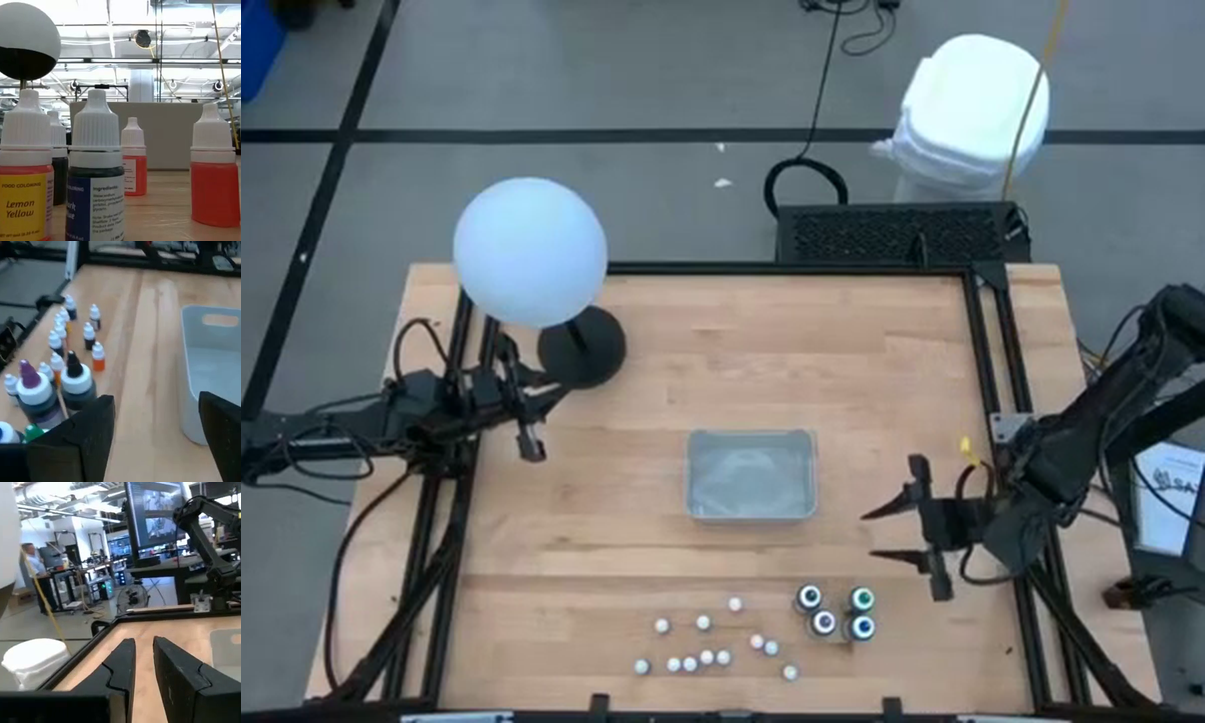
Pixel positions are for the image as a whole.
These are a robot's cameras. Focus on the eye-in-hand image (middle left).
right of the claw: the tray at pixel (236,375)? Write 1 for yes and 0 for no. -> 1
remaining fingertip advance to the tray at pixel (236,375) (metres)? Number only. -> 0.22
